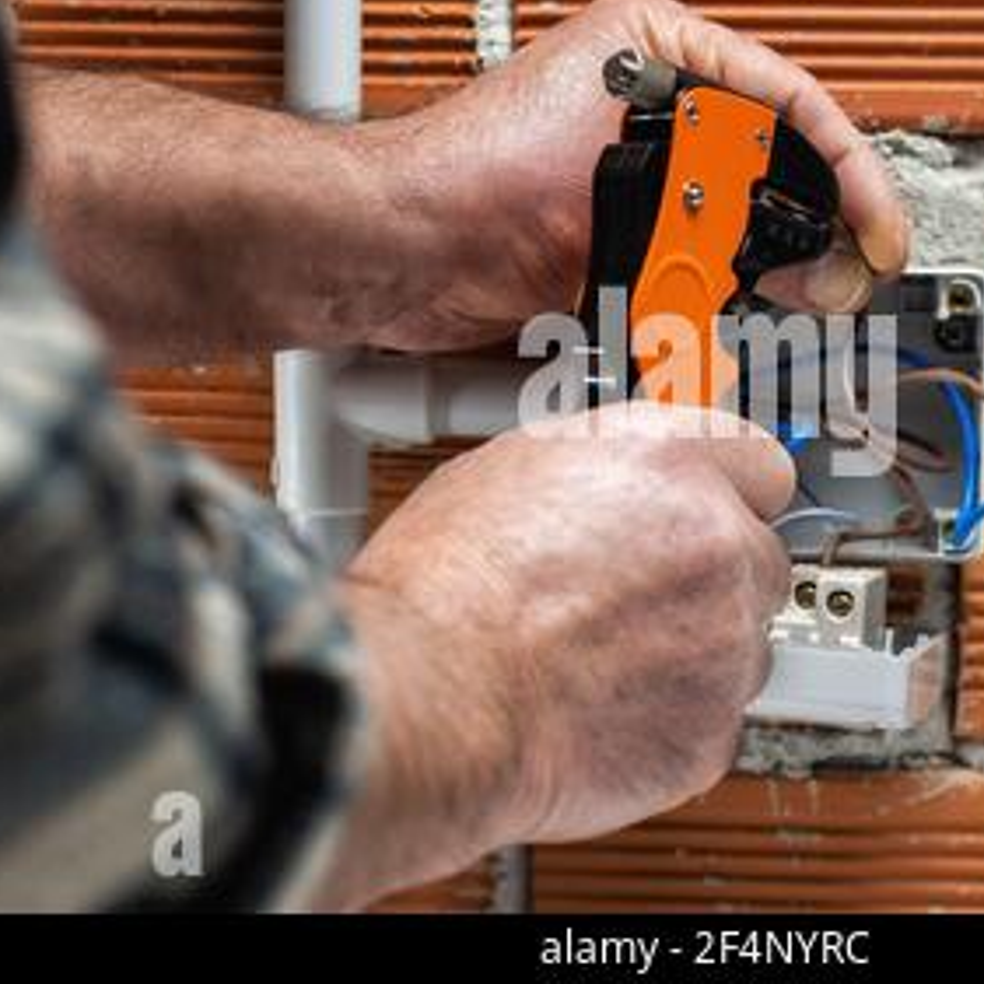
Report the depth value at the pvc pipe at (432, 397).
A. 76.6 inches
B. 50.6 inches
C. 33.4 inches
C

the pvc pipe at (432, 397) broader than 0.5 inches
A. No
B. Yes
B

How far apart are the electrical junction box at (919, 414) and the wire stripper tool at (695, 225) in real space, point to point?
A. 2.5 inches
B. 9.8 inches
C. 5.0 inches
C

